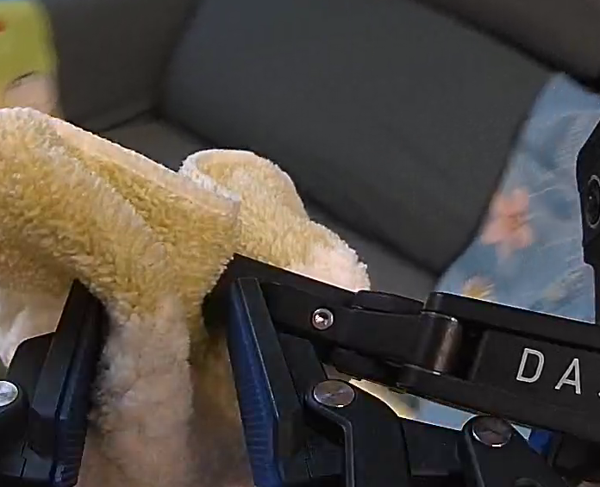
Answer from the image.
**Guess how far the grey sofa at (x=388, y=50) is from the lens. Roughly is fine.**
73 cm

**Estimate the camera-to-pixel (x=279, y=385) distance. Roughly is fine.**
8 cm

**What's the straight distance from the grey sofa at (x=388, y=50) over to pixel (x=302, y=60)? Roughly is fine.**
13 cm

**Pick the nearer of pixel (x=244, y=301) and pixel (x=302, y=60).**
pixel (x=244, y=301)

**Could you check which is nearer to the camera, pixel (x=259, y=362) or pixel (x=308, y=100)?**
pixel (x=259, y=362)

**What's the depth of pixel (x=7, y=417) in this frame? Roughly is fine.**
7 cm

